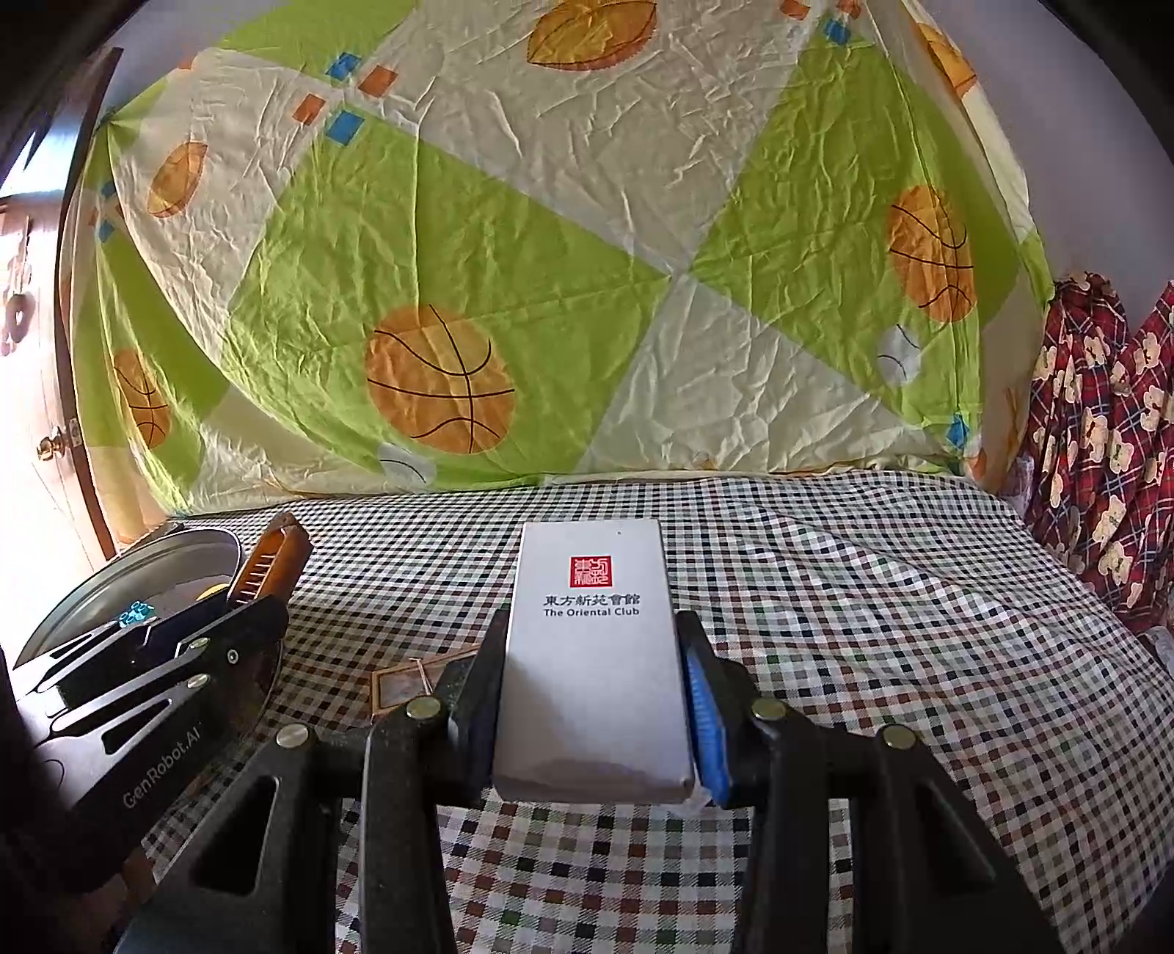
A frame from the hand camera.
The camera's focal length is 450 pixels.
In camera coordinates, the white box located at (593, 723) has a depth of 0.087m.
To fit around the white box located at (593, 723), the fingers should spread 0.040m.
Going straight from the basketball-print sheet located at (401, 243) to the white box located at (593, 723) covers 0.444m.
